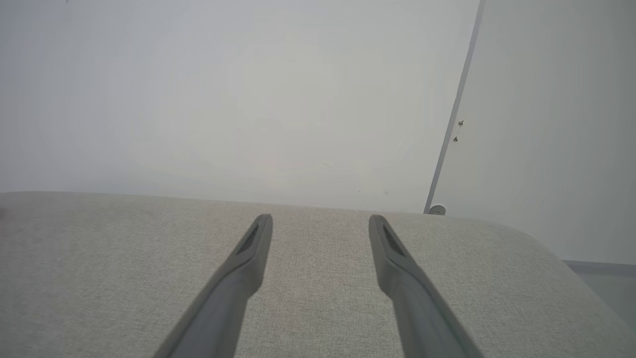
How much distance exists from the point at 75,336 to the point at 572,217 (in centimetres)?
94.2

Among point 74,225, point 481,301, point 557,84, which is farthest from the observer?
point 557,84

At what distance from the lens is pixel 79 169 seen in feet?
1.971

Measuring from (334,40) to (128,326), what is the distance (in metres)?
0.505

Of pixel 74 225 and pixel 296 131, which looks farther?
pixel 296 131

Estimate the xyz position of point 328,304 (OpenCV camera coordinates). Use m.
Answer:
(0.012, 0.125, 0.244)

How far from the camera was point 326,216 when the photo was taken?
15.34 inches

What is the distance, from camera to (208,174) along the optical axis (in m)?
0.593

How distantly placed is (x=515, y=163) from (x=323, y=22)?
0.514 m

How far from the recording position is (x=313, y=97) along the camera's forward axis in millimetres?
504

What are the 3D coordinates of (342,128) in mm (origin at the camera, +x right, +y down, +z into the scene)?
(55, -107, 529)

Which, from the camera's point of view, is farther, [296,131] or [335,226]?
[296,131]

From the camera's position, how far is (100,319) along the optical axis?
220 mm

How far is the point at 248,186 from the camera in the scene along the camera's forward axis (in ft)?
1.970

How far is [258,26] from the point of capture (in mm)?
452

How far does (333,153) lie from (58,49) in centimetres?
61.5

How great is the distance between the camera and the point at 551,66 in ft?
1.494

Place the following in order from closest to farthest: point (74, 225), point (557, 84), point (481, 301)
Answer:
point (481, 301)
point (74, 225)
point (557, 84)

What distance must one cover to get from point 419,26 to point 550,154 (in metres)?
0.410

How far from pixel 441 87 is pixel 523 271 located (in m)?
0.353

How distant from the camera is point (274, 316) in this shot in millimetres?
230

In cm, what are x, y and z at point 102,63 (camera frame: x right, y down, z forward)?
(-44.1, -23.6, 49.1)
